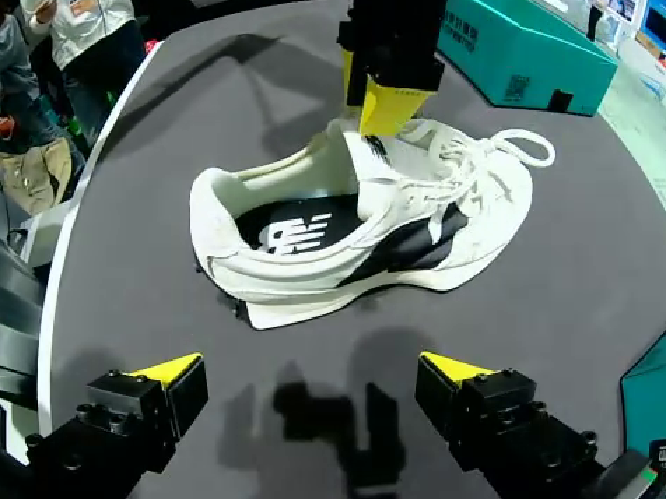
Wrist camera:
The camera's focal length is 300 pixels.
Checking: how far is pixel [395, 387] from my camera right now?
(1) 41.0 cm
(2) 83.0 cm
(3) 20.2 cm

(3)

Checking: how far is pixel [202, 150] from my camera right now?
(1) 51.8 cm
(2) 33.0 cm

(2)

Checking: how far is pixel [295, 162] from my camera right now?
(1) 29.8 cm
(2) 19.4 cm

(2)

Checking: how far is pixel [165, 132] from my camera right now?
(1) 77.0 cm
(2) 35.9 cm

(2)

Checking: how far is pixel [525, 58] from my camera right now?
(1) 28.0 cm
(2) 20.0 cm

(1)

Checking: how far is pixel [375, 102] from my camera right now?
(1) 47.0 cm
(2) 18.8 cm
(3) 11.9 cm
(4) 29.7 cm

(3)

